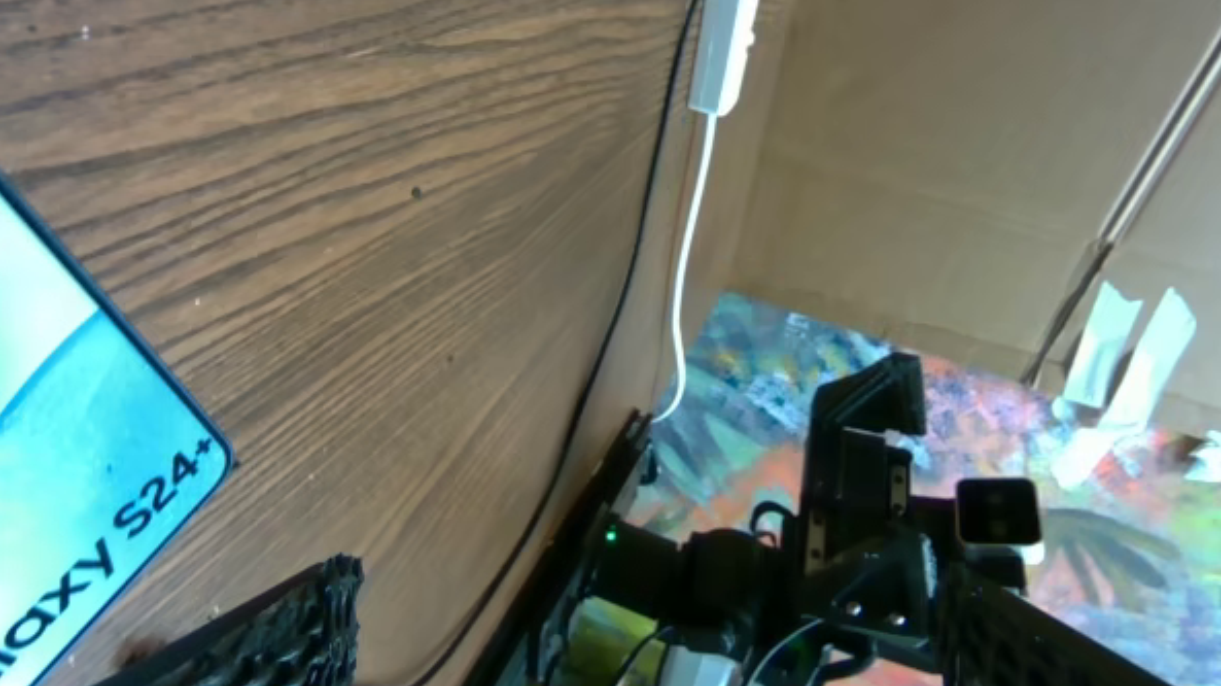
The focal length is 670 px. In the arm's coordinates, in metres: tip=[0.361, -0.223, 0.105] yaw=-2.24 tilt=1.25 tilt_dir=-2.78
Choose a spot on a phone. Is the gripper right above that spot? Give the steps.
Phone: pixel (110, 446)
Where the gripper would land: (66, 362)
Offset right in the image ≈ -0.007 m (measured in the arm's xy plane; from this camera angle, the point appears right of the landing spot)
Offset up in the image ≈ -0.021 m
Image right, in the arm's axes = (cos(yaw), sin(yaw)) = (cos(-2.24), sin(-2.24)) = (-0.620, -0.784)
Image up, in the arm's axes = (-sin(yaw), cos(yaw)) = (0.784, -0.620)
Move = offset right * image right + offset up * image up = -0.007 * (-0.620, -0.784) + (-0.021) * (0.784, -0.620) = (-0.012, 0.019) m
New position = tip + move = (0.361, -0.223) + (-0.012, 0.019) = (0.349, -0.204) m
Length of the move = sqrt((-0.012)^2 + 0.019^2) = 0.022 m
Lined up (within 0.02 m)? 0.022 >= 0.02, so no
